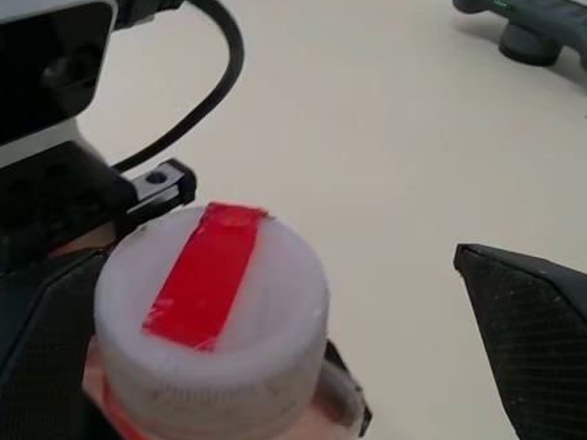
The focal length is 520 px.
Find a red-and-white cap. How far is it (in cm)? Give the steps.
Pixel: (211, 294)
Opposite edges: (96, 318), (324, 339)
Span in pixels = √((324 - 96)² + (339 - 318)²) = 229 px
Actual span ≈ 3.9 cm
Distance = focal length × actual span / span in pixels = 520 × 3.9 / 229 = 8.9 cm
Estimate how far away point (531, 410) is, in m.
0.077
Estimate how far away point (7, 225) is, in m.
0.124
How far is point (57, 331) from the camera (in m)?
0.076
